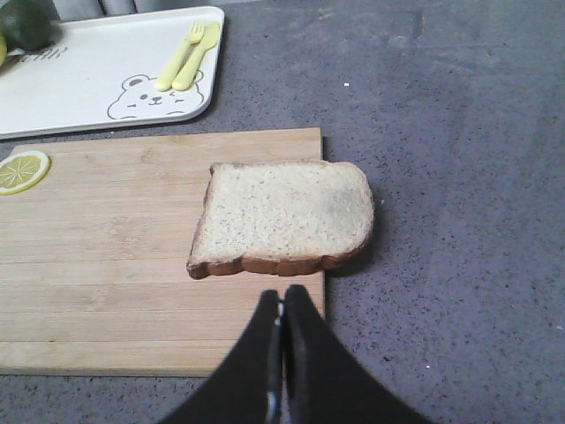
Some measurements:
How wide should I open the fingers to get around the bread? Report lengths in centimeters. Number only. Answer: 13.5
Which of the white tray and the bread is at the front, depth-wise? Answer: bread
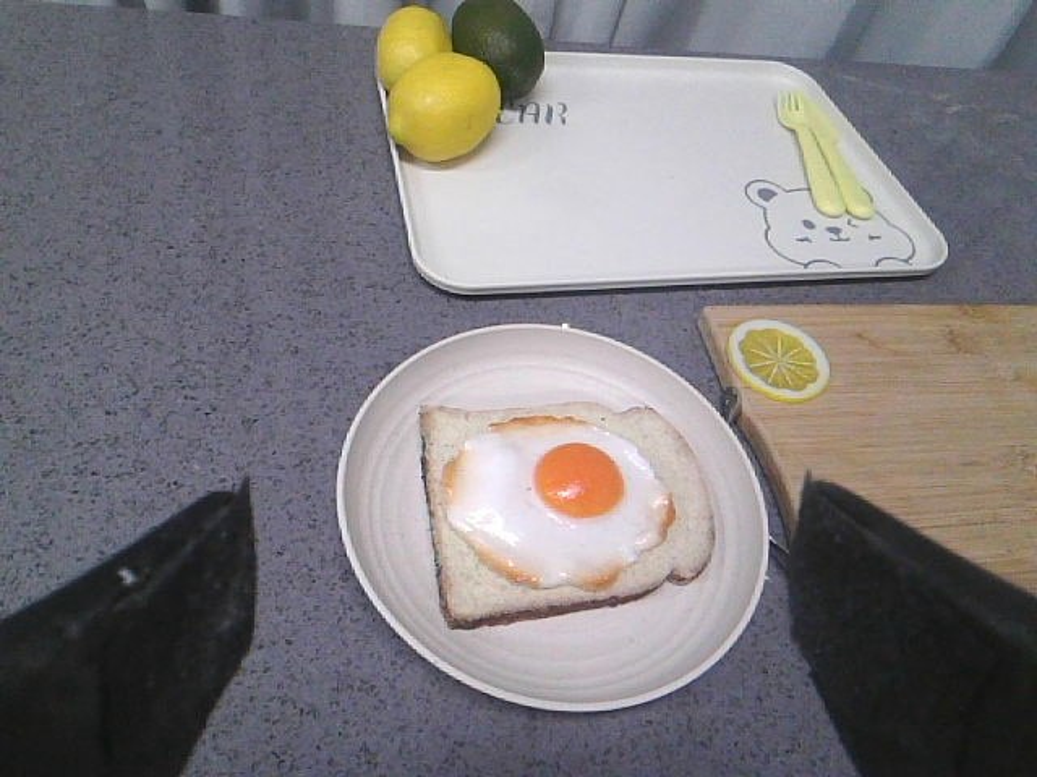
Which of the fried egg and the white tray at pixel [642, 170] is at the front, depth-wise? Answer: fried egg
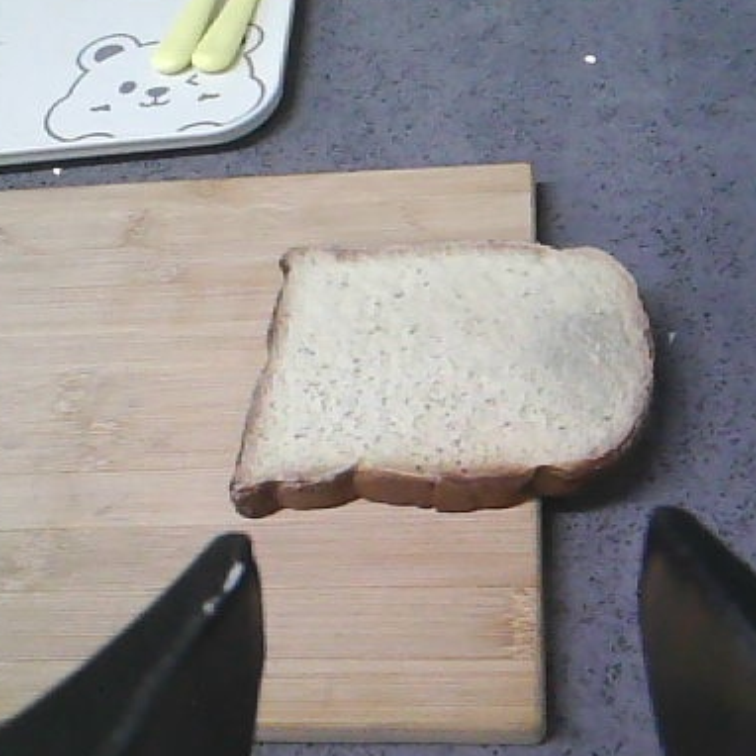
Which of the white tray and the bread is at the front, depth-wise? Answer: bread
